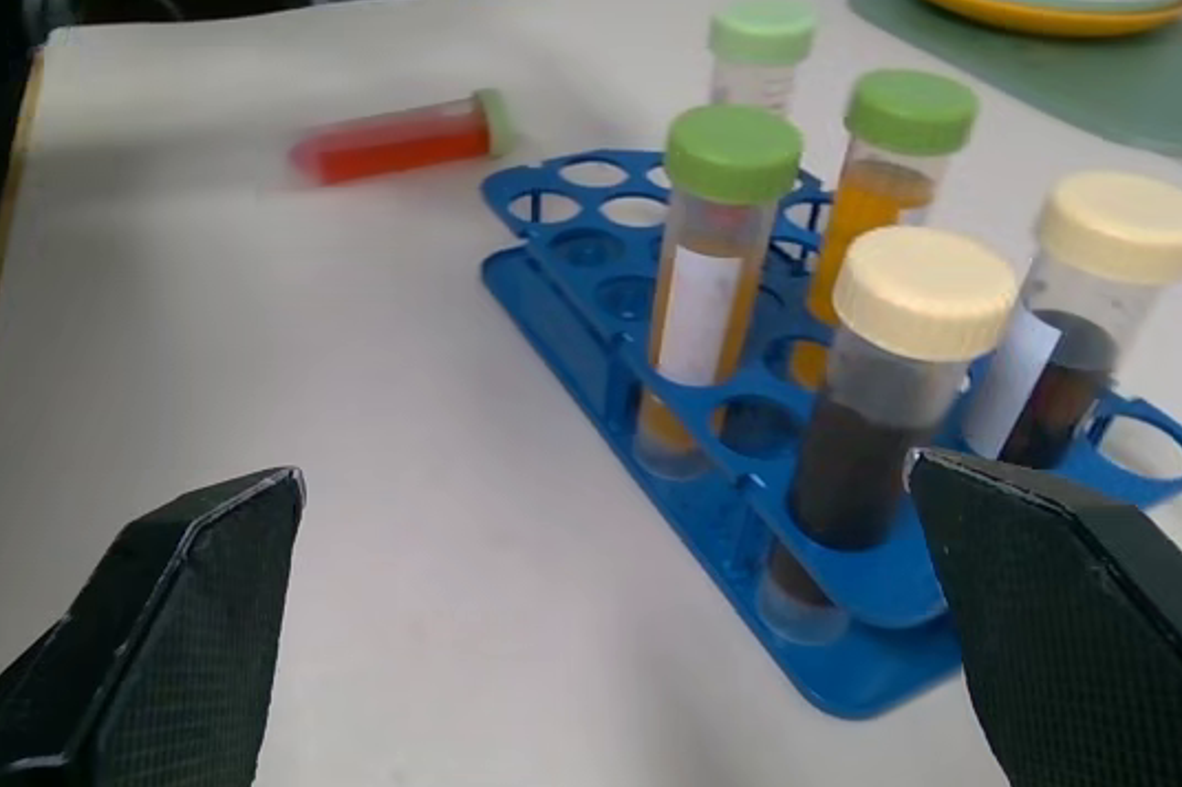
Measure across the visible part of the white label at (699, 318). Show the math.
Physical size ~ 1.7 cm
Edges: (667, 312), (725, 324)
Apparent size = sqrt((725 - 667)**2 + (324 - 312)**2) = 59 px
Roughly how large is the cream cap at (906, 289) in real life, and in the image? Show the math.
Physical size ~ 3.2 cm
Edges: (840, 273), (1007, 314)
Apparent size = sqrt((1007 - 840)**2 + (314 - 273)**2) = 172 px
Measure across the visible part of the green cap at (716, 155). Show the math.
Physical size ~ 3.3 cm
Edges: (667, 155), (799, 155)
Apparent size = 799 - 667 = 132 px
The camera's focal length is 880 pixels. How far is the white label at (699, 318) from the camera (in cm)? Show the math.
Depth = focal length * physical size / apparent size = 880 * 1.7 / 59 = 25.4 cm
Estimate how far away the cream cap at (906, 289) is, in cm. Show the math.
Depth = focal length * physical size / apparent size = 880 * 3.2 / 172 = 16.4 cm
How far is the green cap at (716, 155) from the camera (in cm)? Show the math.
Depth = focal length * physical size / apparent size = 880 * 3.3 / 132 = 22.0 cm
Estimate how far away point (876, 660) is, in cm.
23.8
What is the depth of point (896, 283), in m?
0.175
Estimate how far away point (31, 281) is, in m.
0.384
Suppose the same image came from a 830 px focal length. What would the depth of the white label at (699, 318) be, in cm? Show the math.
Depth = focal length * physical size / apparent size = 830 * 1.7 / 59 = 23.9 cm
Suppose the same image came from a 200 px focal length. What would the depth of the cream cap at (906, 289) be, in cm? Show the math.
Depth = focal length * physical size / apparent size = 200 * 3.2 / 172 = 3.7 cm
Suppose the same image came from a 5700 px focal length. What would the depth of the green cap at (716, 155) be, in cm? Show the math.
Depth = focal length * physical size / apparent size = 5700 * 3.3 / 132 = 142.5 cm
